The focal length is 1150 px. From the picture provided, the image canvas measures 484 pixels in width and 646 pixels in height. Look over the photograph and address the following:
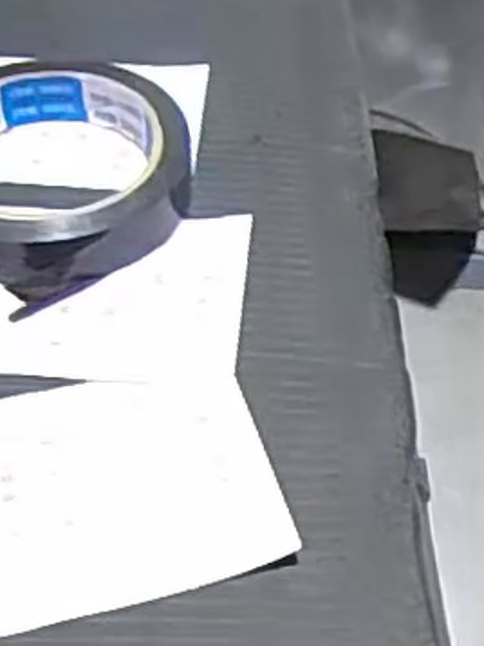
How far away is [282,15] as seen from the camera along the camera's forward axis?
0.50 m

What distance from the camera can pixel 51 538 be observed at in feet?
1.00

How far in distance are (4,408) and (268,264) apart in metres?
0.10

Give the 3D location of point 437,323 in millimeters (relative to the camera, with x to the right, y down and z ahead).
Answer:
(260, 1, 1506)

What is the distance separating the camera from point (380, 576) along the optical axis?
0.30m

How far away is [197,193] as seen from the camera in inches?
15.79

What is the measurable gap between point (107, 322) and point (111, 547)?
0.08 m

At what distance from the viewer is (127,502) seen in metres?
0.31

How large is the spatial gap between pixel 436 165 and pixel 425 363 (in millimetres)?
254

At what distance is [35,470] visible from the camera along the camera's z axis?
32.1 centimetres

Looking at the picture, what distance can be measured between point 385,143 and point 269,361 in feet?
3.53

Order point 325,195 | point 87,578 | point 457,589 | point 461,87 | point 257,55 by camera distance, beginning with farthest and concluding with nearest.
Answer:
point 461,87 > point 457,589 > point 257,55 > point 325,195 > point 87,578

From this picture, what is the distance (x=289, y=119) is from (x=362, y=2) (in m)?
1.54

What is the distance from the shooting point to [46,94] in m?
0.42

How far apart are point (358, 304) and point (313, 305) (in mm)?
15

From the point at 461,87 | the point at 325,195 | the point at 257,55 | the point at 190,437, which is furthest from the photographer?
the point at 461,87

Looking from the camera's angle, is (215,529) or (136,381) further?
(136,381)

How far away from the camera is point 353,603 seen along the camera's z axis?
0.29m

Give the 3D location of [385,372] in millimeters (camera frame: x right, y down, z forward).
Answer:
(45, 16, 356)

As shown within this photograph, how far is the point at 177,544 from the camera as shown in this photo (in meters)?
0.30

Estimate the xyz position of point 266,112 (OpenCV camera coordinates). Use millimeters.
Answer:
(10, -81, 443)

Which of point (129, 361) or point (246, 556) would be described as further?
point (129, 361)

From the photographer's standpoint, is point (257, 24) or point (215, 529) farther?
point (257, 24)
